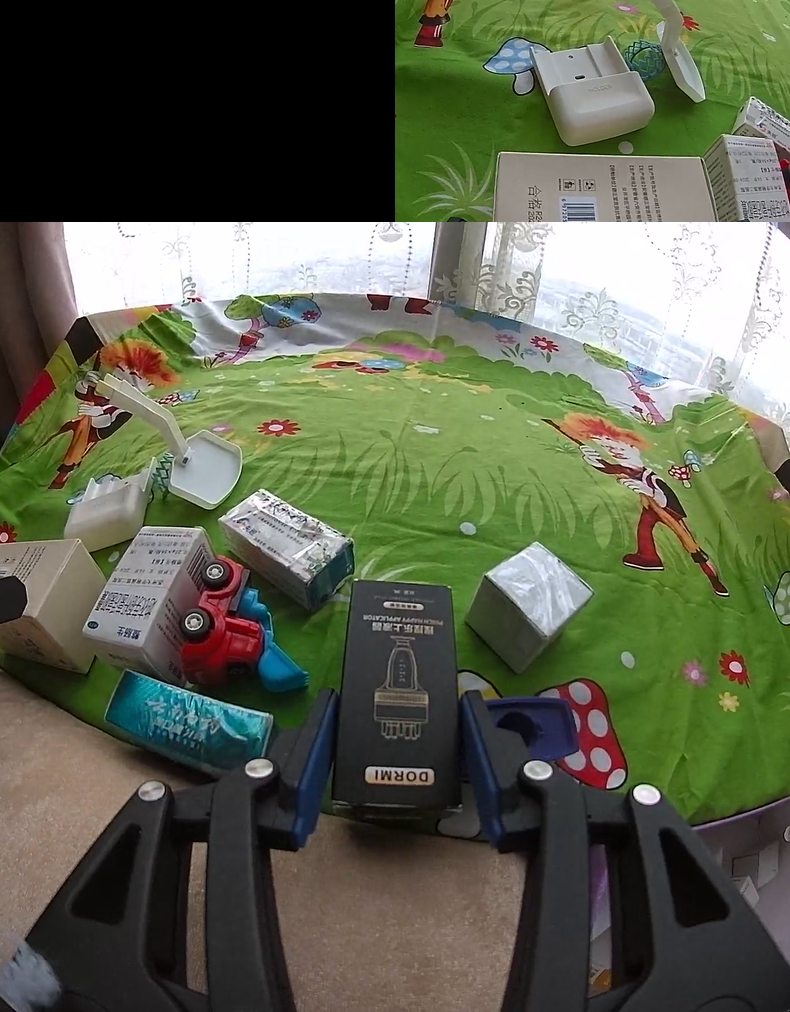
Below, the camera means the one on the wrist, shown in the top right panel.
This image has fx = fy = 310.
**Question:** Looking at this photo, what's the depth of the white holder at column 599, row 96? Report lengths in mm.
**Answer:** The depth is 185 mm.

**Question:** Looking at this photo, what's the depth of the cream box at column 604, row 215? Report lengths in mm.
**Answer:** The depth is 115 mm.

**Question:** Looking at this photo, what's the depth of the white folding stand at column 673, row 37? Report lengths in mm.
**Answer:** The depth is 203 mm.

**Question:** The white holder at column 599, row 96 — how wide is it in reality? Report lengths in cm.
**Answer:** 6.3 cm or so.

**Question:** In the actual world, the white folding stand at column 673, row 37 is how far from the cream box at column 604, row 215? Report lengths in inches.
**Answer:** Looks like 5.6 in.

